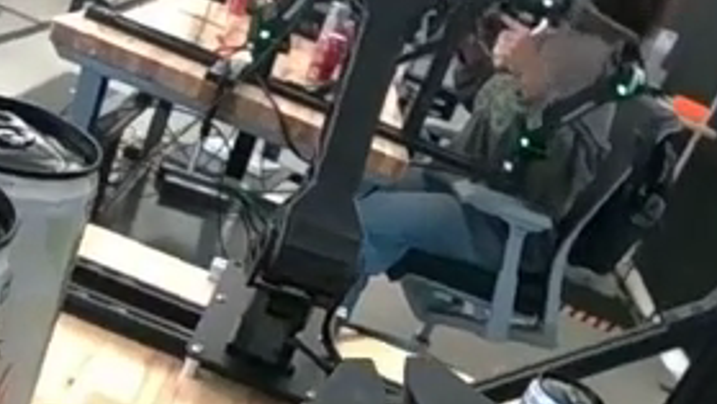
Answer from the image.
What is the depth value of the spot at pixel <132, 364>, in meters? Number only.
0.683
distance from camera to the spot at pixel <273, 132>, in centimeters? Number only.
170.7
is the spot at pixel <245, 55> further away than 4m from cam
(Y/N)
N
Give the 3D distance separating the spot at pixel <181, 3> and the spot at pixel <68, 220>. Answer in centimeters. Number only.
202.5
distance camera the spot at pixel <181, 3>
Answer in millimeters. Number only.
2153
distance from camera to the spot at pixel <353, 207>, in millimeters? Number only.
691
